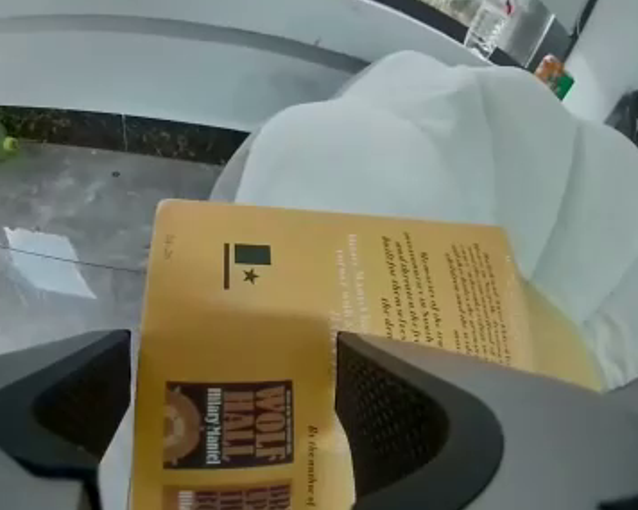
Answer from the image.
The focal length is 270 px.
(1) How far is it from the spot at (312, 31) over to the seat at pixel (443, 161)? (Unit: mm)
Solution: about 295 millimeters
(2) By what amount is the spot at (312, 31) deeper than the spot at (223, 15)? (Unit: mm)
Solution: about 57 millimeters
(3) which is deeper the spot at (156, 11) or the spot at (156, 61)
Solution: the spot at (156, 61)
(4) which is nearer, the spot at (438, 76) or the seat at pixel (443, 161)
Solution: the seat at pixel (443, 161)
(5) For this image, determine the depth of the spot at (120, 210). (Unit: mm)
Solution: about 383 millimeters
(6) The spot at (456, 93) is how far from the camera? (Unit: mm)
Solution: about 248 millimeters
